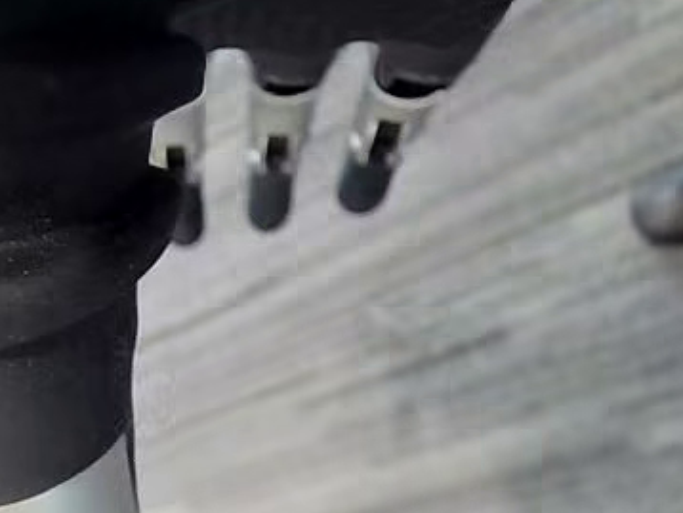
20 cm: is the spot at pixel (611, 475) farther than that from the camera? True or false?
true
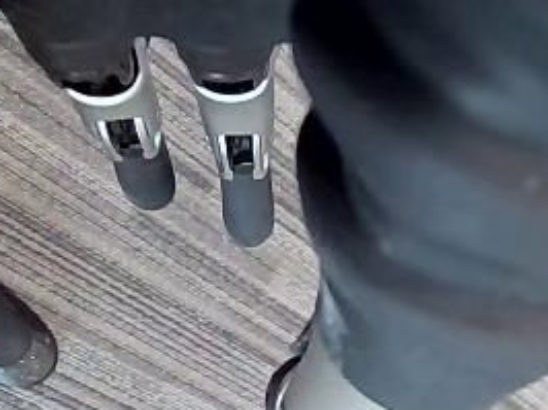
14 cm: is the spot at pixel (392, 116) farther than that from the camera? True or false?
false
